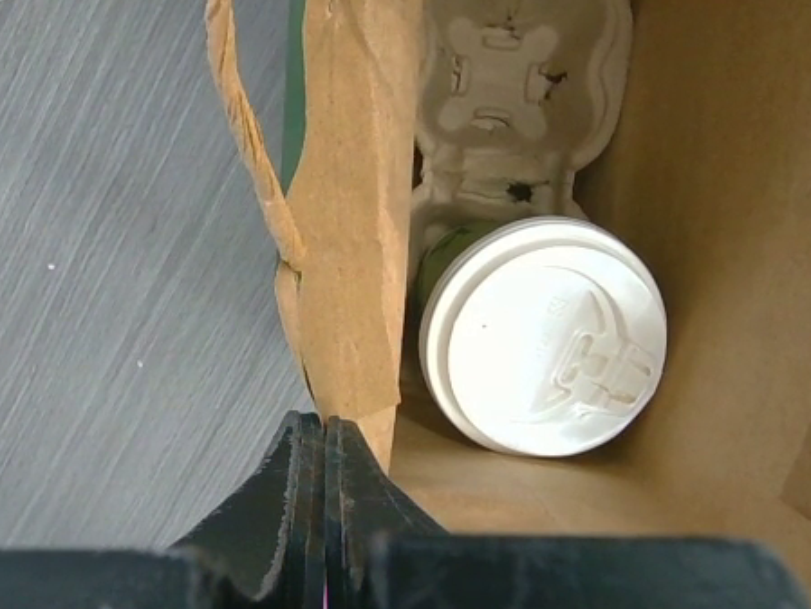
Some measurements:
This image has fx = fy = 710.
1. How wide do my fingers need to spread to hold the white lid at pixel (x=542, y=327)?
~8.6 centimeters
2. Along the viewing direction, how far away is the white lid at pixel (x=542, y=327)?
~24.9 centimeters
